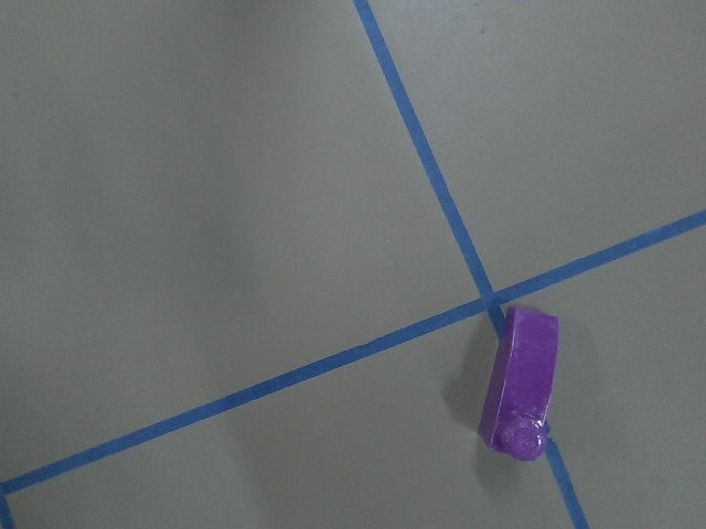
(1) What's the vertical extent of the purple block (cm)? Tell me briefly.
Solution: It stands 5.4 cm high.
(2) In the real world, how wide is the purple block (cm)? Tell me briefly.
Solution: Around 4.1 cm, I'd say.
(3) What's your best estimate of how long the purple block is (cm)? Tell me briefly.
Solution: Roughly 9.4 cm at its longest.
